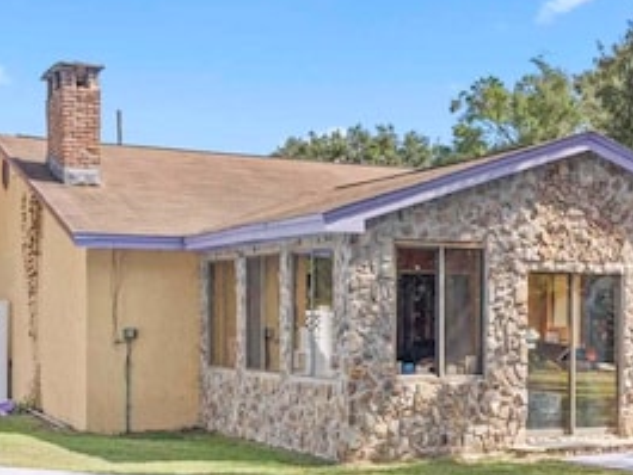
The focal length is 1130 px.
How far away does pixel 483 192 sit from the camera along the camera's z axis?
1316 cm

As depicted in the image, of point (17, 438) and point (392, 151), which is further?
point (392, 151)

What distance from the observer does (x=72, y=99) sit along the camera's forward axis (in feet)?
59.2

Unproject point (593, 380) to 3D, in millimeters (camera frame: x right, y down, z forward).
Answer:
(3455, 1782, 13751)

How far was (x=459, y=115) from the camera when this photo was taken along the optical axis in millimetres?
44375

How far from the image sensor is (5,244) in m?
20.2

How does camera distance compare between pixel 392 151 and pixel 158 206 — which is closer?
pixel 158 206

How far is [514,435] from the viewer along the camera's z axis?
43.5 ft

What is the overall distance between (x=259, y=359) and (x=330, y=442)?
2.33 metres

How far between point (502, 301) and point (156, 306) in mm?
5587

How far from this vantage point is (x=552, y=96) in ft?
137

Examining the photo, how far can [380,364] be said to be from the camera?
1277cm

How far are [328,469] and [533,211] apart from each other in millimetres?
3925

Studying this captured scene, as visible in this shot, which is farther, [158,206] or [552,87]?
[552,87]

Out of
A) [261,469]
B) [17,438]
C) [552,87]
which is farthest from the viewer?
[552,87]

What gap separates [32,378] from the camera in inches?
728

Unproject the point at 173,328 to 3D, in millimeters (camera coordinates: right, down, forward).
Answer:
(-2056, 1329, 16671)

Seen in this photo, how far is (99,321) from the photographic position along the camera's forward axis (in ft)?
52.9

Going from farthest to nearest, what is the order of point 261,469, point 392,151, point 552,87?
point 392,151 > point 552,87 > point 261,469

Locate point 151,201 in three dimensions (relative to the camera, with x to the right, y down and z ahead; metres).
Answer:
(-2.46, -0.52, 17.62)

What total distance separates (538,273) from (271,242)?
11.2ft

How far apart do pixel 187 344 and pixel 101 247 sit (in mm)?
2051

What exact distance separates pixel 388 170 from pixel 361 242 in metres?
9.41
